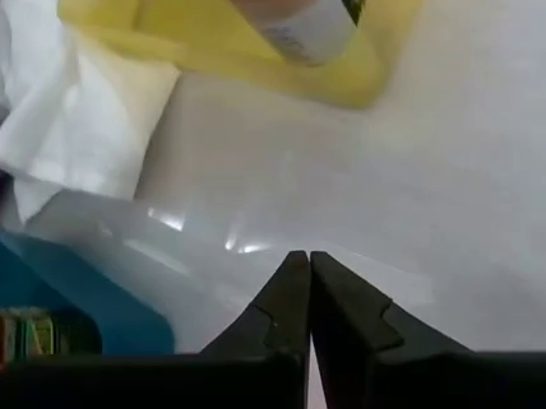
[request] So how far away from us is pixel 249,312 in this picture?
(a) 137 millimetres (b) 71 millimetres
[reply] (b)
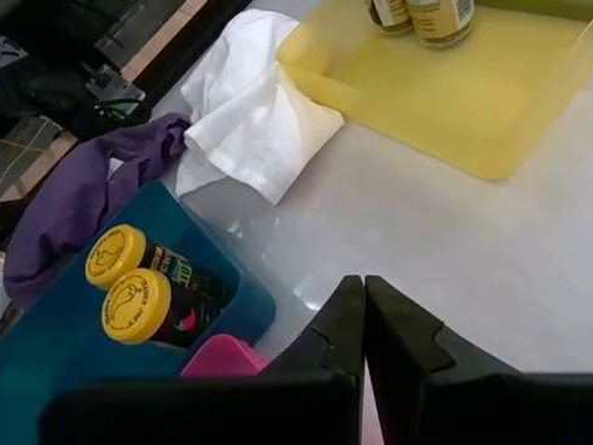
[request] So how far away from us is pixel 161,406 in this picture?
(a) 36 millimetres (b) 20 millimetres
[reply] (a)
